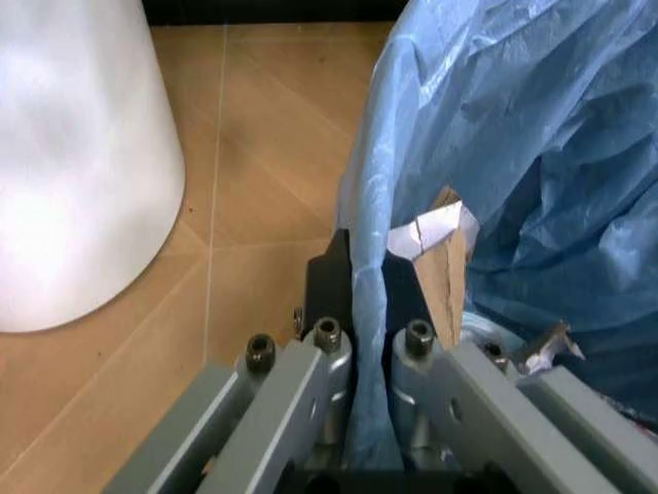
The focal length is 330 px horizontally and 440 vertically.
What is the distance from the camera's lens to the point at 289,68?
66.9 cm

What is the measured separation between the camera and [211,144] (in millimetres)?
575

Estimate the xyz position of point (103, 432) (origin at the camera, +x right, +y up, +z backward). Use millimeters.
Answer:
(-260, -160, -386)

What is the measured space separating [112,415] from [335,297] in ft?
1.35

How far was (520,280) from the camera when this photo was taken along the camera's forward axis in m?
0.23

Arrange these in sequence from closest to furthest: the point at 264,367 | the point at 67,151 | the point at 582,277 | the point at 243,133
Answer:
the point at 264,367
the point at 582,277
the point at 67,151
the point at 243,133

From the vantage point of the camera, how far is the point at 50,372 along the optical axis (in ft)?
1.33

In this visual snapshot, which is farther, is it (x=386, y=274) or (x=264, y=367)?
(x=386, y=274)

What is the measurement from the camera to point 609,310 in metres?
0.19

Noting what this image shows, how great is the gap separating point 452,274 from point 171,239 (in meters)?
0.45

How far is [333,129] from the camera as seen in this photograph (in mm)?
610

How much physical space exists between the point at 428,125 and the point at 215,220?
0.42 m

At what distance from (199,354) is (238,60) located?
0.45 meters

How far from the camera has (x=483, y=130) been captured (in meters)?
0.18

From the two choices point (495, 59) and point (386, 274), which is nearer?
point (386, 274)

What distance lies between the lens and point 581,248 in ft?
0.65

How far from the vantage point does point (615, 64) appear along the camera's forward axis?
16.1 centimetres

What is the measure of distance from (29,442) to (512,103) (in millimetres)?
526

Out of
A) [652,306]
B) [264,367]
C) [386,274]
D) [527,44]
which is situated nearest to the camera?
[264,367]

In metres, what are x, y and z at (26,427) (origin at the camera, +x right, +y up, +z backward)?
(-0.344, -0.153, -0.381)

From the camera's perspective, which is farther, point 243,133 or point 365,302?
point 243,133

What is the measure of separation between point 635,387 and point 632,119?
11.1cm

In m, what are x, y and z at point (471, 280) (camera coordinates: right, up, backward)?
(0.108, -0.017, -0.246)
